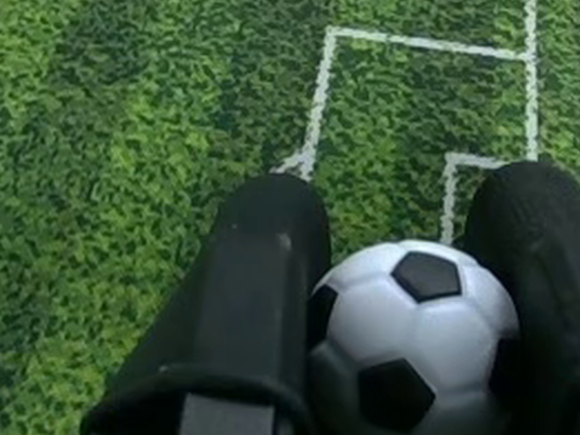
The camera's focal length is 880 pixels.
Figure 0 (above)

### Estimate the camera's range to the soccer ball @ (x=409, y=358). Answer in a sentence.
From the viewpoint of this photo, the soccer ball @ (x=409, y=358) is 74 mm away.

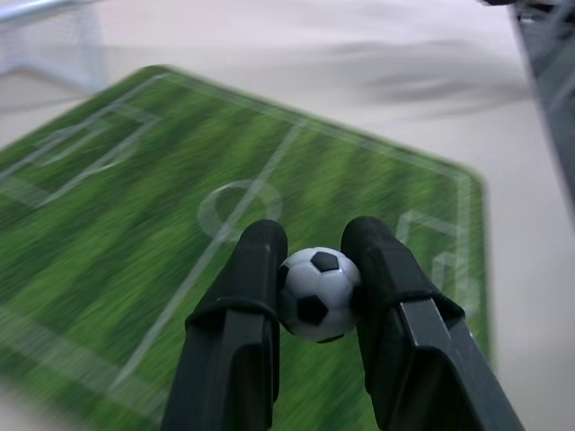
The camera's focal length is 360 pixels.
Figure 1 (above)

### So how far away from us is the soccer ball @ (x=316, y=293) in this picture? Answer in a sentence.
Relative to the camera, the soccer ball @ (x=316, y=293) sits at a depth of 75 mm.

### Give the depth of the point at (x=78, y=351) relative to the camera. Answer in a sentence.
The z-distance from the camera to the point at (x=78, y=351) is 116 mm.

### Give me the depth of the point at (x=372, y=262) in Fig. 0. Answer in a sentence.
The distance from the camera to the point at (x=372, y=262) in Fig. 0 is 81 mm.

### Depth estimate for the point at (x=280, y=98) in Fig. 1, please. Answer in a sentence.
The picture puts the point at (x=280, y=98) in Fig. 1 at a depth of 253 mm.

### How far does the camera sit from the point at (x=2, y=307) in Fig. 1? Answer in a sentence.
The point at (x=2, y=307) in Fig. 1 sits 123 mm from the camera.

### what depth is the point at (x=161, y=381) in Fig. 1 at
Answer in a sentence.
The point at (x=161, y=381) in Fig. 1 appears at a camera distance of 114 mm.

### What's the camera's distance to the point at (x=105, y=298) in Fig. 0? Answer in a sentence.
Relative to the camera, the point at (x=105, y=298) in Fig. 0 sits at a depth of 98 mm.

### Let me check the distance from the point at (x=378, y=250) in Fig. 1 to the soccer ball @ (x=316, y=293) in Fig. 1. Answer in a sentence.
The distance separating the point at (x=378, y=250) in Fig. 1 and the soccer ball @ (x=316, y=293) in Fig. 1 is roughly 16 mm.

